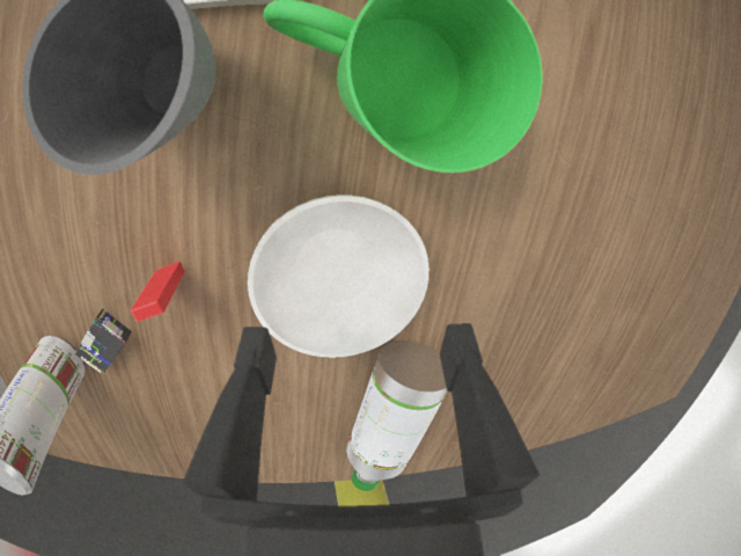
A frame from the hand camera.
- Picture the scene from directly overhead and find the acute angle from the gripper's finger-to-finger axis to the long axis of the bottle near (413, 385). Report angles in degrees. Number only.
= 76
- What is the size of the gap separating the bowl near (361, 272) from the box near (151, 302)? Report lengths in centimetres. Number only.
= 4.9
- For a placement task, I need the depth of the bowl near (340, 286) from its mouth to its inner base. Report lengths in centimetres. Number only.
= 2.7
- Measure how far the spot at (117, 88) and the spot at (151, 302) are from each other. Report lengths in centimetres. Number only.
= 12.0
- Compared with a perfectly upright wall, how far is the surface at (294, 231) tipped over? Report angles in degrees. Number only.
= 57
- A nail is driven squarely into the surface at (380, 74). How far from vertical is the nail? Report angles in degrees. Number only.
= 0
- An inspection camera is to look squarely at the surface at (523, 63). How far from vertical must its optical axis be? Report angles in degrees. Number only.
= 86
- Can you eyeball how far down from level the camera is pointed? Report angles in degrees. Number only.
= 59
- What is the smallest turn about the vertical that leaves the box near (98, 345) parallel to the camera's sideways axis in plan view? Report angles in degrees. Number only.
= 39
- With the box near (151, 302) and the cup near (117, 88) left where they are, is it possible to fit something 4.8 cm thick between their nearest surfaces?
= yes
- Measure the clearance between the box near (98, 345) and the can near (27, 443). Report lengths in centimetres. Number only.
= 0.7
